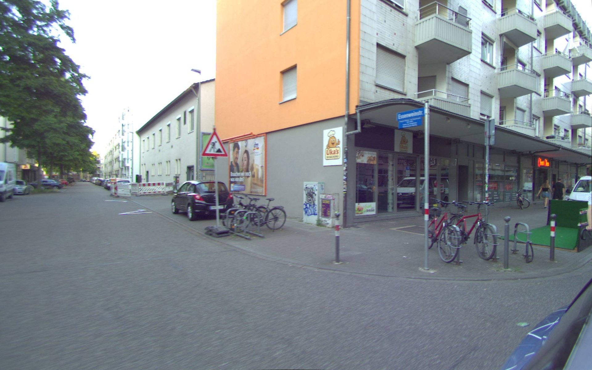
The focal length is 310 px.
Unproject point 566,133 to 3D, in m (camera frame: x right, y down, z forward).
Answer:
(18.79, -3.12, 20.92)

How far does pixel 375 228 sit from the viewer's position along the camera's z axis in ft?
31.2

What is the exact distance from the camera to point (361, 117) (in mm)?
10085

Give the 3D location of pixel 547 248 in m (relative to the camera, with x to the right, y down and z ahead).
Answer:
(6.14, 1.55, 7.37)

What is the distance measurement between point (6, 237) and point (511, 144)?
22.0 meters

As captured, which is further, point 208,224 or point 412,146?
point 412,146

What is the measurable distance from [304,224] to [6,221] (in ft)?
33.8

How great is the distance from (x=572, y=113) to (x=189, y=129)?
105 ft

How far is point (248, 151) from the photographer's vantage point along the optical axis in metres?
14.8

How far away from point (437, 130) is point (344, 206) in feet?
19.1

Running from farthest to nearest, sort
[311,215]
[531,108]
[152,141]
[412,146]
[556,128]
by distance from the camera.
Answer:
[152,141] > [556,128] > [531,108] > [412,146] > [311,215]

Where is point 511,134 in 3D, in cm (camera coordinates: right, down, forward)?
(1018, -208, 1422)

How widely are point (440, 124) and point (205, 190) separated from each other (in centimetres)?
910

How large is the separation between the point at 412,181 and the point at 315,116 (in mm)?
7586

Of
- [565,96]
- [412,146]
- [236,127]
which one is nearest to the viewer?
[412,146]

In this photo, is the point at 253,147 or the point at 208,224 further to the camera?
the point at 253,147

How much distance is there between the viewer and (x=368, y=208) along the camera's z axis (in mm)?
10446

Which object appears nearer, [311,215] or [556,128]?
[311,215]

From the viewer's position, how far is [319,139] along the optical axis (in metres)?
10.9

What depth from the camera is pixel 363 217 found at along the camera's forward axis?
33.7 ft

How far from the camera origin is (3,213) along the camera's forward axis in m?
13.0

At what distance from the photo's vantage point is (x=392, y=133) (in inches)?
439

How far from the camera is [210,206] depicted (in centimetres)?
1116
